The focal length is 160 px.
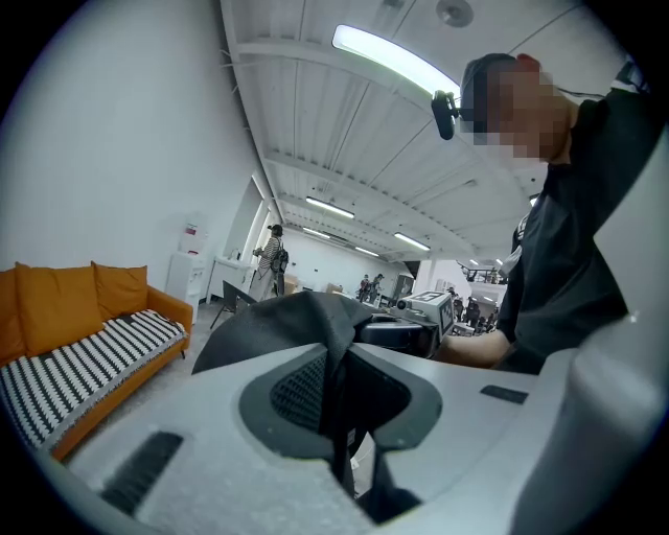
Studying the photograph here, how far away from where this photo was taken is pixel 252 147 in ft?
6.66

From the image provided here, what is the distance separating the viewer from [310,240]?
16.324ft

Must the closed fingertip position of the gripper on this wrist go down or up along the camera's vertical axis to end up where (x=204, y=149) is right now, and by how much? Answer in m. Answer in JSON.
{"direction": "up", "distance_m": 1.278}

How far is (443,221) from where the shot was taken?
110.43 inches

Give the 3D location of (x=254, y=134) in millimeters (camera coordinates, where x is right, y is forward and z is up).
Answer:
(-1096, 1680, 1852)

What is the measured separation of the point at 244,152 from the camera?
187.1cm

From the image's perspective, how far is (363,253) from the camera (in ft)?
16.68

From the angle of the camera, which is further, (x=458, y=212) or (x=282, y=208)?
(x=282, y=208)

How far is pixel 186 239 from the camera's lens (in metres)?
1.27

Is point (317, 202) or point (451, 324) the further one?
point (317, 202)

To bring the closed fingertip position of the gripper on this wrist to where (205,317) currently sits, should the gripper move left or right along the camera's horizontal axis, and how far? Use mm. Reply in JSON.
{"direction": "left", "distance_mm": 1811}

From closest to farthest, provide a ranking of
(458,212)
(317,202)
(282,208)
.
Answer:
(458,212)
(317,202)
(282,208)

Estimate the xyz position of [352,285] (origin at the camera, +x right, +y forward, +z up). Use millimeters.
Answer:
(624, 5083, -604)

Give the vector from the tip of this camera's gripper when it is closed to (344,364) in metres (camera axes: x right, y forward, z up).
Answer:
(0.000, -0.010, -0.014)

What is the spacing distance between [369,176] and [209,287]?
322.3cm

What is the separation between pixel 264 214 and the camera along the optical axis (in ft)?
13.52

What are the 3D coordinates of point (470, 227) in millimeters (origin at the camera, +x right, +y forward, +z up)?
(2771, 2560, 808)

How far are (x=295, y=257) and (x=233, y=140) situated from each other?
12.243ft

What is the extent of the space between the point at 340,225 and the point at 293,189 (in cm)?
168.2

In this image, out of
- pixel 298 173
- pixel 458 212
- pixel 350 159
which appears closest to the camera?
pixel 350 159

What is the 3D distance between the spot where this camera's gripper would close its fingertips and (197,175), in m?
2.09

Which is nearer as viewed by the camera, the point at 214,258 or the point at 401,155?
the point at 401,155

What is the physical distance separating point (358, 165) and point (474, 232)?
2.79 metres

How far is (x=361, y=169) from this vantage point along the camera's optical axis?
88.83 inches

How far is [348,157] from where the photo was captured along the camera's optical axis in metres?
2.05

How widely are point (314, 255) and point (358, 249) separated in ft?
4.62

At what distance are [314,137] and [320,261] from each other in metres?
3.61
